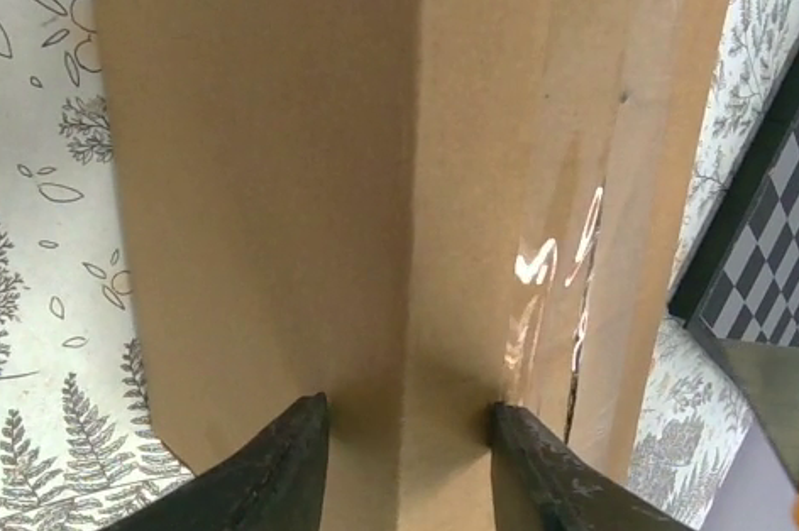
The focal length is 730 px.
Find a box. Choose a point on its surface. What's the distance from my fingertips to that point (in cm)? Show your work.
Where the fingertips would meet: pixel (414, 420), depth ≈ 14.9 cm
Box: pixel (408, 85), depth ≈ 10.8 cm
Forward = object depth - fingertip depth = 10.8 - 14.9 = -4.1 cm
Right of the fingertips ≈ 0.0 cm
Down from the fingertips ≈ -5.5 cm
Straight-line distance = √(forward² + right² + down²) = √((-4.1)² + 0.0² + (-5.5)²) = 6.9 cm
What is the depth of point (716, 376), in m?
0.639
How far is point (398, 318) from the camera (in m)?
0.126
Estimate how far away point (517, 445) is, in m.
0.118
